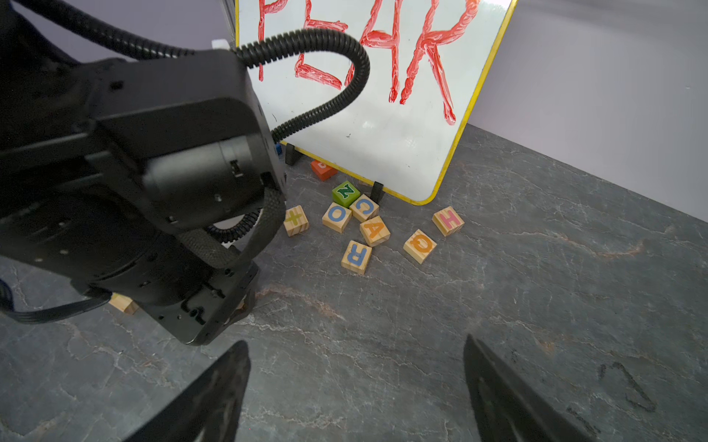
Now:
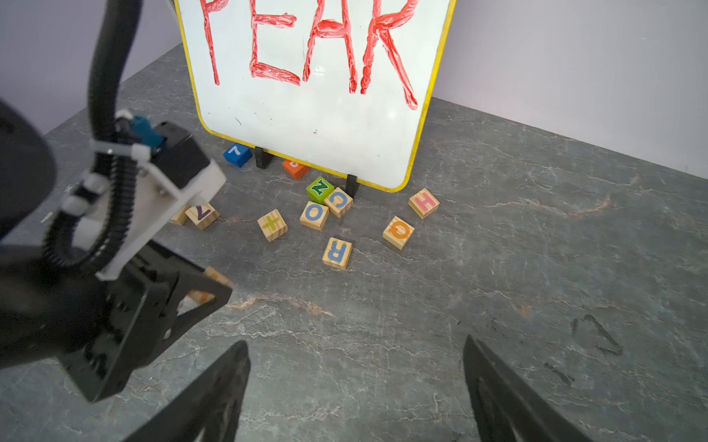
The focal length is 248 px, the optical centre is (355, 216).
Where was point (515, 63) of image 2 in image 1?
[551, 98]
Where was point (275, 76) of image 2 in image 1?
[318, 79]
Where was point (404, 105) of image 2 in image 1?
[442, 120]
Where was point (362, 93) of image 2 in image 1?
[401, 103]
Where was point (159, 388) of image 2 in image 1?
[160, 366]
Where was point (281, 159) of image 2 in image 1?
[310, 159]
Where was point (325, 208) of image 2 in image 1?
[349, 211]
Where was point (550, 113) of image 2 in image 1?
[582, 151]
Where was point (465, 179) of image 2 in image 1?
[491, 203]
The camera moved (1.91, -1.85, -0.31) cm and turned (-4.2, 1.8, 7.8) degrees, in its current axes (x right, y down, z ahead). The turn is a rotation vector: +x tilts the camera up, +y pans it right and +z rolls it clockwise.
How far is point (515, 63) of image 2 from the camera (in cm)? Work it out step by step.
Same point in image 1: (551, 98)
Lens distortion: small, but non-square pixels can throw off triangulation
Depth: about 39.5 cm
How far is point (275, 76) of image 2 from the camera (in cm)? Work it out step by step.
Same point in image 1: (318, 79)
Lens distortion: small, but non-square pixels can throw off triangulation
Depth: about 32.1 cm
